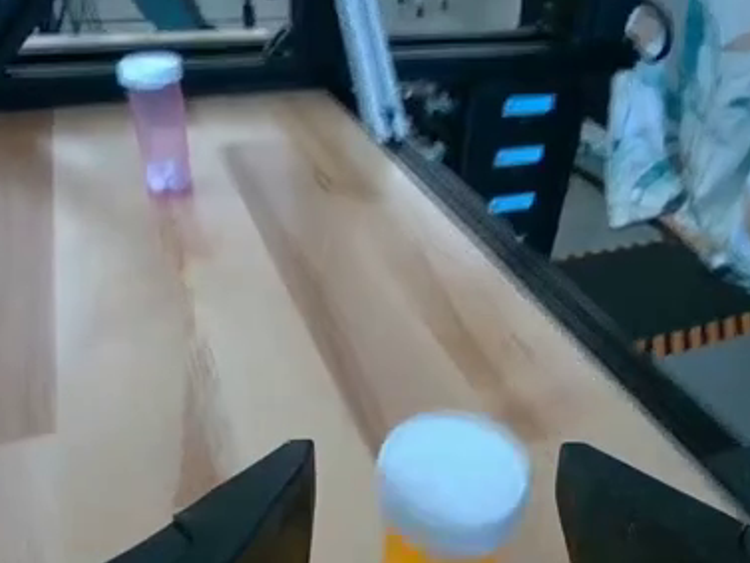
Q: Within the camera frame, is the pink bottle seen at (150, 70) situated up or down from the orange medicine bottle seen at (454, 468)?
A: up
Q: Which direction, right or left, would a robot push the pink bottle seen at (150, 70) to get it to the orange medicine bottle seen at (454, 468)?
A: right
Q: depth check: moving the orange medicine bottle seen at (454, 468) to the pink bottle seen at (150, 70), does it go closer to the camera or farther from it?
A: farther
